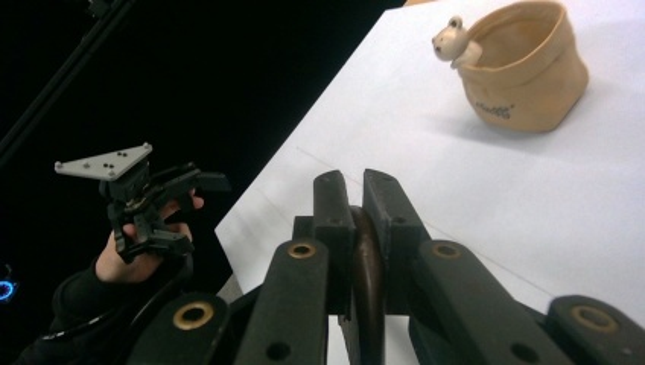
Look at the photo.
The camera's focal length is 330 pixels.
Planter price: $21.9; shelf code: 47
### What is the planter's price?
$21.9

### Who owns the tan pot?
The photo can't tell us who owns it.

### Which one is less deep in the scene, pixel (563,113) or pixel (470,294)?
Pixel (470,294)

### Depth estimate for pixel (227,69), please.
~1108 millimetres

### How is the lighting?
The tabletop is brightly lit, while the background is almost black.

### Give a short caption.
Gripper above a white table with a bear-decorated pot

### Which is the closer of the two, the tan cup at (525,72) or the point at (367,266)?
The point at (367,266)

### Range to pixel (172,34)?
~1010 millimetres

